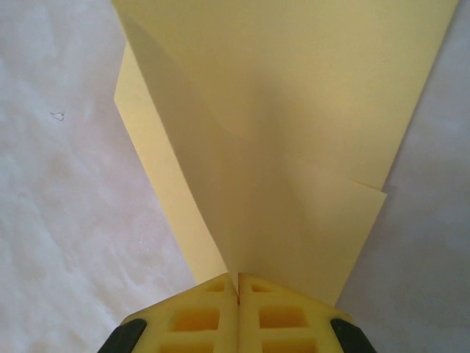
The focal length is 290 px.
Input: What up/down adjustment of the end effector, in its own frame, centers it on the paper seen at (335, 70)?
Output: 0.065 m up.
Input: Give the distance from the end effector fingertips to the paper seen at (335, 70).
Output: ~0.072 m.
